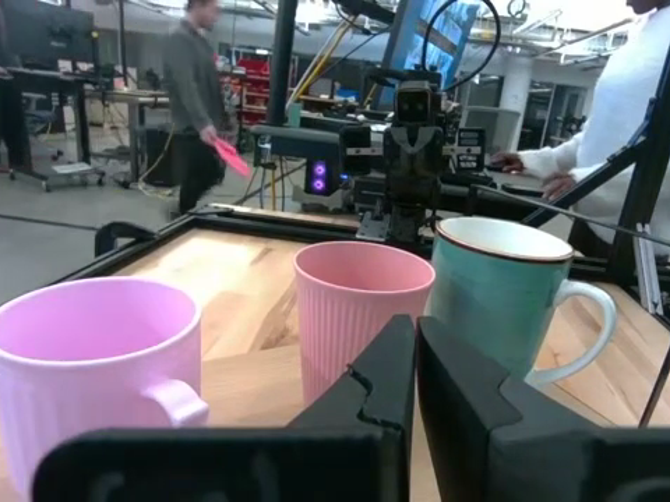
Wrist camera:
distance from camera to the point at (272, 229)? A rough figure will do.
About 822 mm from the camera.
distance from camera to the point at (4, 96)? A rough figure will do.
About 4179 mm from the camera.
distance from camera to the point at (641, 435)? A rough figure will do.
About 33 mm from the camera.
distance from camera to the point at (113, 152)? A rough figure will do.
About 4973 mm from the camera.
distance from camera to the point at (187, 451)? A rough figure will do.
About 36 mm from the camera.
distance from camera to the point at (198, 424)? A rough figure will do.
About 187 mm from the camera.
From the point at (272, 229), how far is the point at (187, 451)? A rough figure will do.
Looks like 794 mm.
